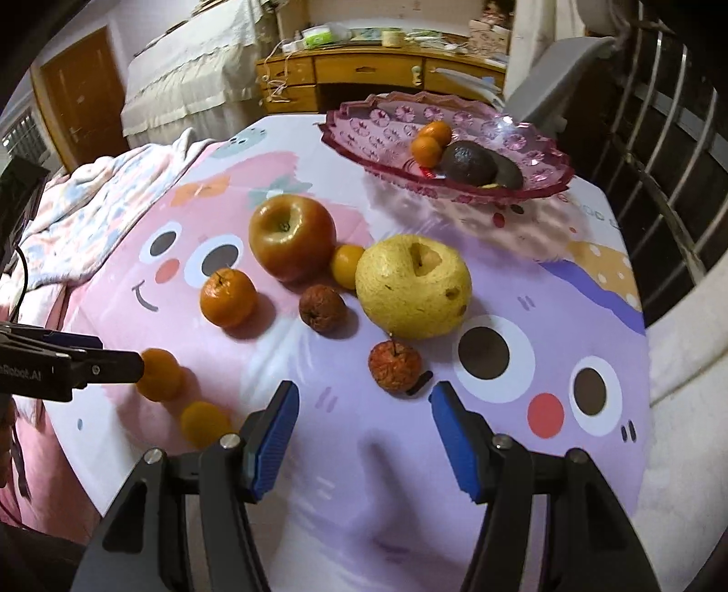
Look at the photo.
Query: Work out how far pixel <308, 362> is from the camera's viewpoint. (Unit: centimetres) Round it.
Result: 18 cm.
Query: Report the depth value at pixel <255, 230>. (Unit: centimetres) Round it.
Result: Estimated at 18 cm.
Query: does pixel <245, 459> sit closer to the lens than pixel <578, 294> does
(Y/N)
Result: Y
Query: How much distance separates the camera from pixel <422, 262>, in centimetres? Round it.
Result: About 16 cm.
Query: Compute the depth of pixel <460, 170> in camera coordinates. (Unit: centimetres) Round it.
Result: That's 23 cm.
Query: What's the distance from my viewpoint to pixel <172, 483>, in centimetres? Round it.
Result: It's 6 cm away.
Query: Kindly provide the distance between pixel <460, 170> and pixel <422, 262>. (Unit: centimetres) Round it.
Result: Somewhere around 14 cm.
